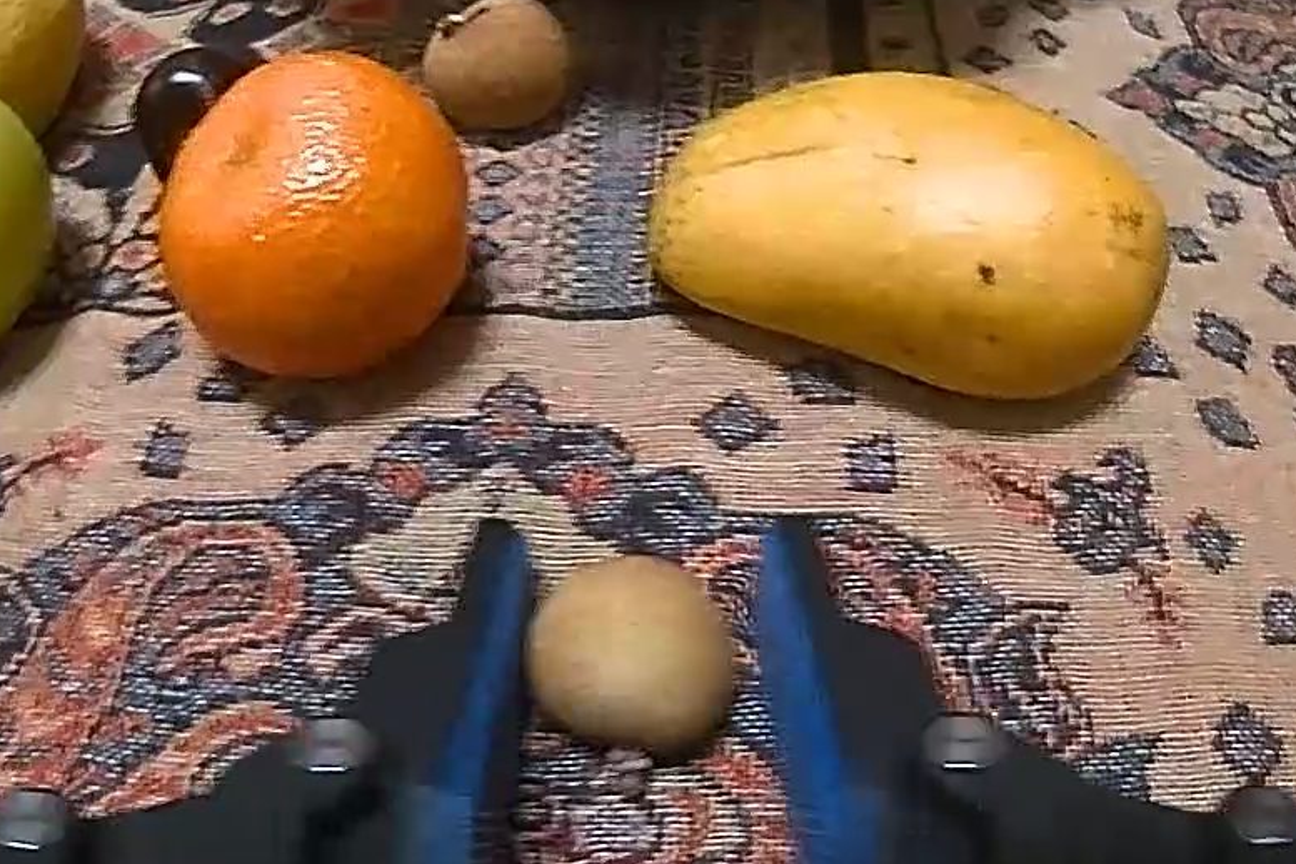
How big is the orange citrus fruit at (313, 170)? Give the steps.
True size ≈ 4.5 cm
Edge pixels: (313, 54), (313, 377)
Size in the image = 377 − 54 = 323 px
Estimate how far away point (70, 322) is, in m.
0.156
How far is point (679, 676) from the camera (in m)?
0.105
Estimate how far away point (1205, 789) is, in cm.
10.3
